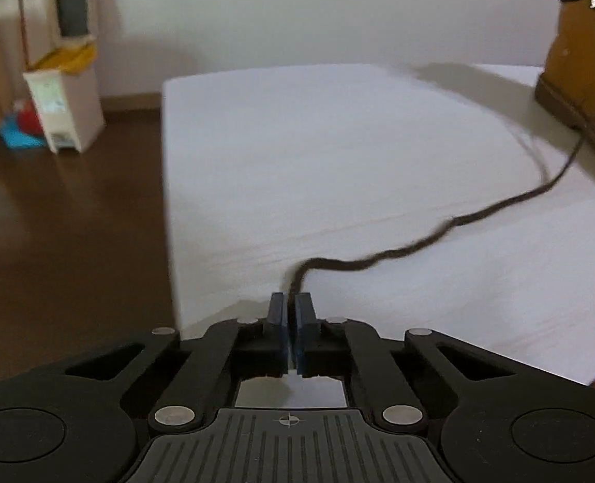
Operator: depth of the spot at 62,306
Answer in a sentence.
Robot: From the lens, the spot at 62,306 is about 904 mm away.
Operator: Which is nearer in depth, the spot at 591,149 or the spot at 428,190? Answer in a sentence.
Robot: Between the spot at 591,149 and the spot at 428,190, the lens is nearest to the spot at 428,190.
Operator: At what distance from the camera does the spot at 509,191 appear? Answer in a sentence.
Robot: The spot at 509,191 has a depth from the camera of 253 mm.
